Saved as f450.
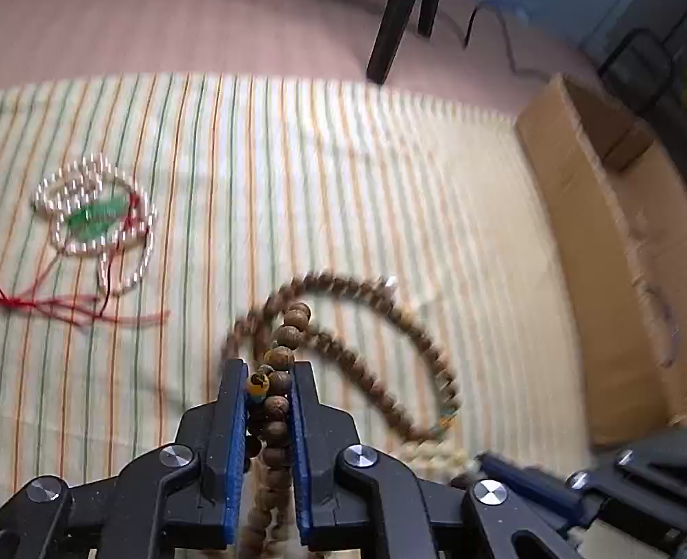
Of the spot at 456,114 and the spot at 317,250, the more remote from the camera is the spot at 456,114.
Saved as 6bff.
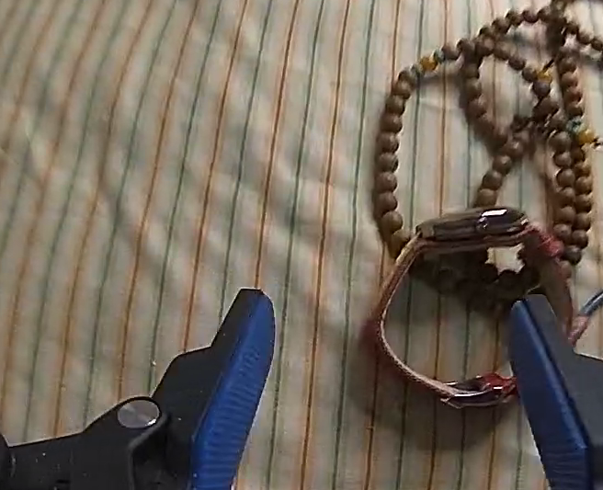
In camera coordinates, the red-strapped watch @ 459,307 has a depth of 0.170 metres.
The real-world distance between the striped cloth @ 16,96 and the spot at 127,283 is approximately 0.079 metres.
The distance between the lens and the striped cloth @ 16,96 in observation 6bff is 0.178 metres.
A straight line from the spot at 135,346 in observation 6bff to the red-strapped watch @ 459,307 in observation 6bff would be 0.099 metres long.
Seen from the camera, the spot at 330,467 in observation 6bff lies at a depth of 0.158 metres.
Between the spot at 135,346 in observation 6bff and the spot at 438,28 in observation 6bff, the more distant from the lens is the spot at 438,28 in observation 6bff.
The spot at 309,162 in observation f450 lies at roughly 0.219 metres from the camera.
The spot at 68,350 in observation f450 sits 0.137 metres from the camera.
